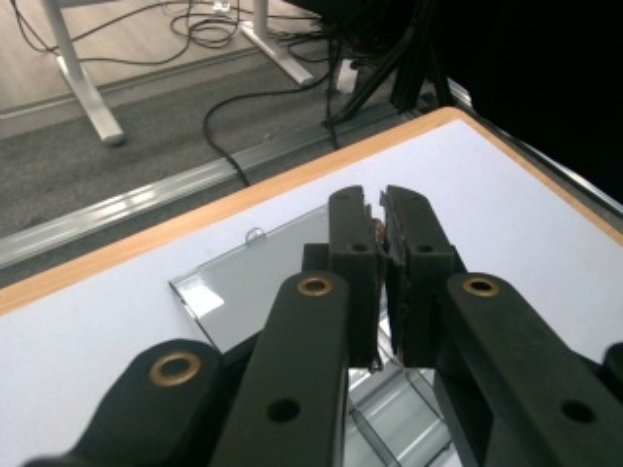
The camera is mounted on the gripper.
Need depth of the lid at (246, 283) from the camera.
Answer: About 39.4 cm.
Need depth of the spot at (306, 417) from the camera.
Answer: About 5.0 cm.
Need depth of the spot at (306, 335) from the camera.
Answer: About 6.4 cm.
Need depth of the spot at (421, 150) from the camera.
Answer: About 54.4 cm.
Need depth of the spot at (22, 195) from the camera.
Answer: About 125.2 cm.
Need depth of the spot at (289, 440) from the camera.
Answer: About 4.7 cm.
